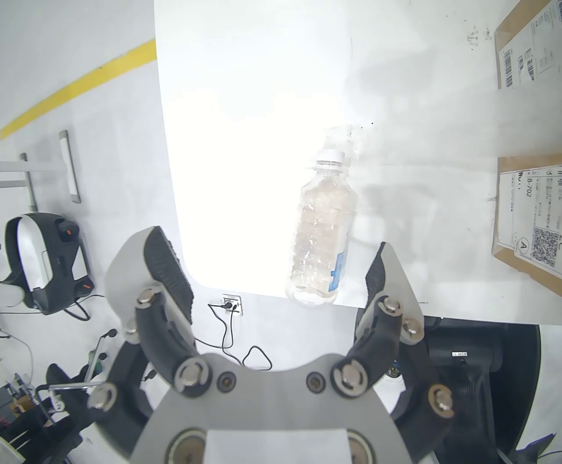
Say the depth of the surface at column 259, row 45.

0.252 m

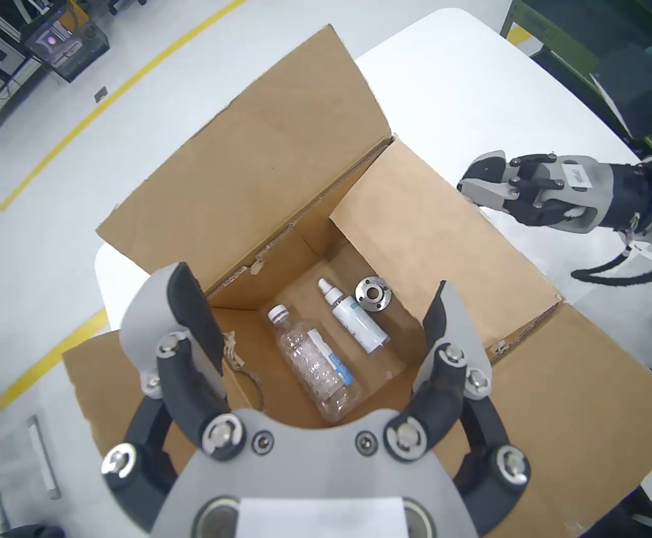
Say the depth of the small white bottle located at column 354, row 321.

0.362 m

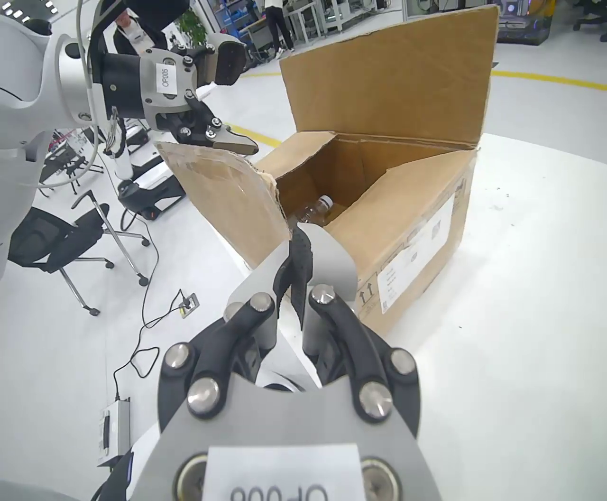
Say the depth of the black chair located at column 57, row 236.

1.237 m

